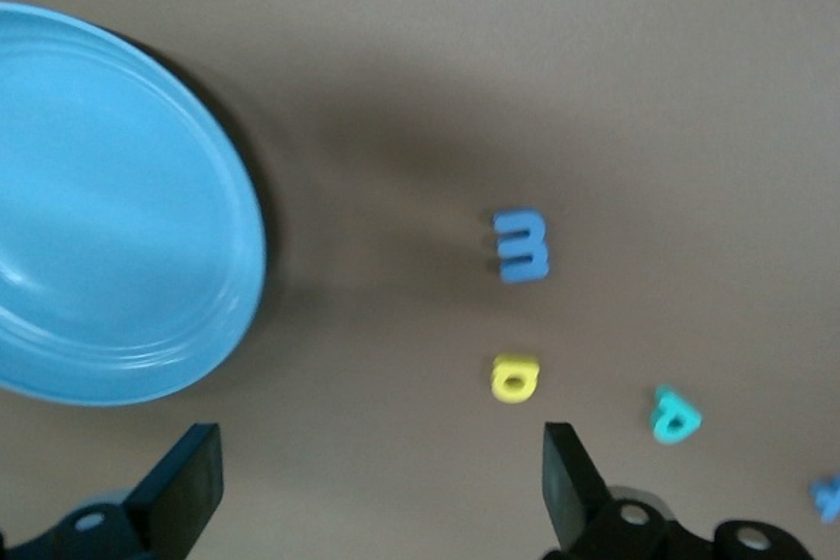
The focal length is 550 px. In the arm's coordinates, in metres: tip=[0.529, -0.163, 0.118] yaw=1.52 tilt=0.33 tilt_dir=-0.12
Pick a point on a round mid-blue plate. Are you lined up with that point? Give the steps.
Round mid-blue plate: pixel (114, 251)
Where the gripper would land: (402, 250)
Gap right in the picture ≈ -0.145 m
Gap up in the picture ≈ 0.005 m
Picture right, in the arm's axes = (cos(yaw), sin(yaw)) = (cos(1.52), sin(1.52)) = (0.051, 0.999)
Picture up, in the arm's axes = (-sin(yaw), cos(yaw)) = (-0.999, 0.051)
Move = gap right × picture right + gap up × picture up = -0.145 × (0.051, 0.999) + 0.005 × (-0.999, 0.051) = (-0.012, -0.145) m
Target = tip + move = (0.529, -0.163) + (-0.012, -0.145) = (0.517, -0.308) m
Length of the move = √((-0.012)² + (-0.145)²) = 0.145 m
Lined up (within 0.02 m)? 0.145 ≥ 0.02, so no
